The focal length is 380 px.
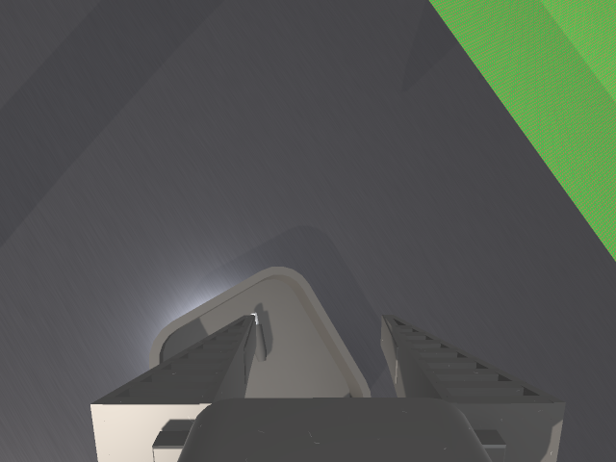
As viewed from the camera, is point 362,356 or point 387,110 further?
point 387,110

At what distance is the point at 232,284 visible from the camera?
13.75 inches

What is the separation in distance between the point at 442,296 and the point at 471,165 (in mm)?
167

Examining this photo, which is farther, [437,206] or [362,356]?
[437,206]

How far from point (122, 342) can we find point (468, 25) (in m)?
1.728

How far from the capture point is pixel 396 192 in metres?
0.420

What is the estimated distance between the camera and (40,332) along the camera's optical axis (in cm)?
30.1

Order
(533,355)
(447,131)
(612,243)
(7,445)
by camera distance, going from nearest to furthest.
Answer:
(7,445)
(533,355)
(447,131)
(612,243)

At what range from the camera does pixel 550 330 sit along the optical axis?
1.410ft

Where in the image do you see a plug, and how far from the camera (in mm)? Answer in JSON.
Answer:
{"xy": [261, 342], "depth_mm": 331}

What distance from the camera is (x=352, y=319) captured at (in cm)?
37.2

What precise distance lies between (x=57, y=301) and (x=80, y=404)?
0.083 meters

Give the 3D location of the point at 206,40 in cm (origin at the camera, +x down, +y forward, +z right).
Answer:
(-20.0, 40.4, -10.7)

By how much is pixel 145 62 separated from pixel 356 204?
25.5cm

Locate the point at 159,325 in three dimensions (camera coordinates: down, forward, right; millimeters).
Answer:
(80, 325, -126)

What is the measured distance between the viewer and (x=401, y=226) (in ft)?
1.350

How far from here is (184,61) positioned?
39.1 cm

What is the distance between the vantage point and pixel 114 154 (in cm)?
35.0
